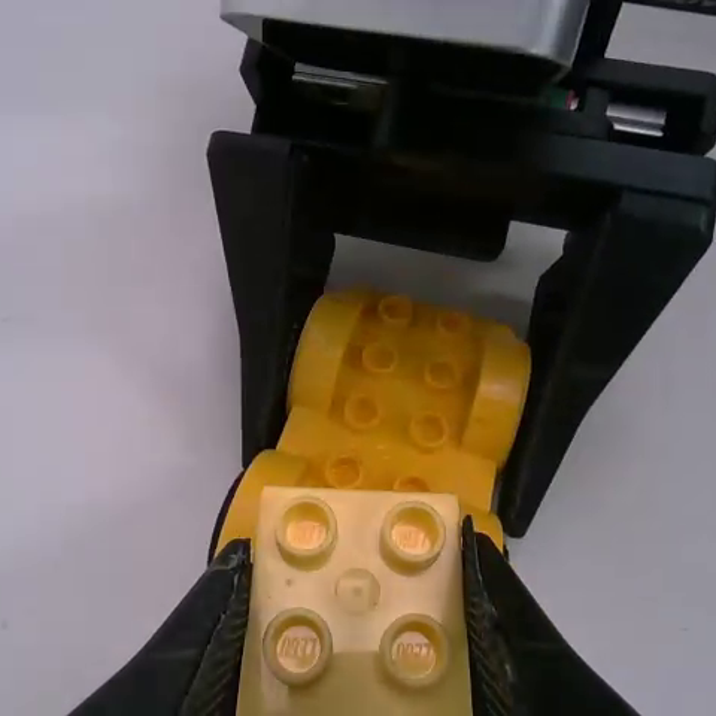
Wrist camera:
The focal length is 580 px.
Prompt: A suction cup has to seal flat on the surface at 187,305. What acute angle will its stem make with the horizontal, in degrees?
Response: 90°

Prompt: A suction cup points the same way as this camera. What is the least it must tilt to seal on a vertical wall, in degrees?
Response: 56°

